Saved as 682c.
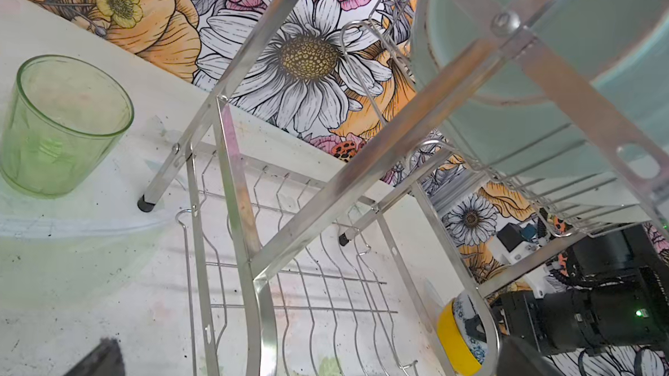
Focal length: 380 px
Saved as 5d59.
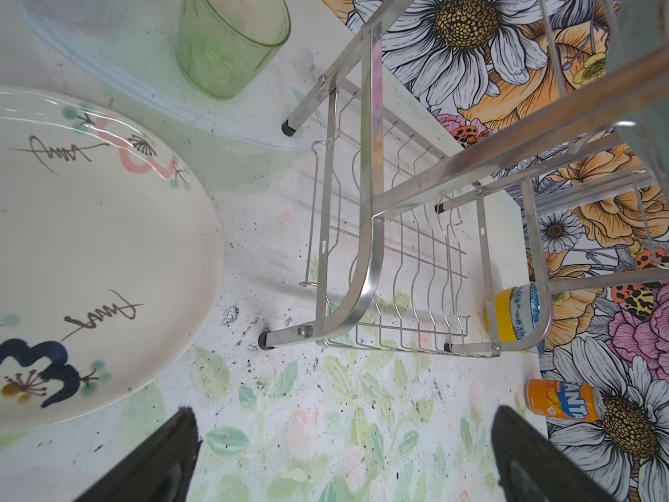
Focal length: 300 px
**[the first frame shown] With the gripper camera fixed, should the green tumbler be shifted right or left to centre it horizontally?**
Right

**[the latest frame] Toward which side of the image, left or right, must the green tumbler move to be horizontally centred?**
Right

